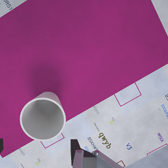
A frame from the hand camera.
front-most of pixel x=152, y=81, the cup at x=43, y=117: the cup at x=43, y=117
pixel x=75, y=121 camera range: 0.34 metres
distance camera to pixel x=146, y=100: 0.36 metres
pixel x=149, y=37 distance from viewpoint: 0.33 metres
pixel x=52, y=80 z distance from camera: 0.32 metres
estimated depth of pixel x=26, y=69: 0.31 metres
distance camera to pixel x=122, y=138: 0.36 metres
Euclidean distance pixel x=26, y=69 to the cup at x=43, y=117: 0.10 metres
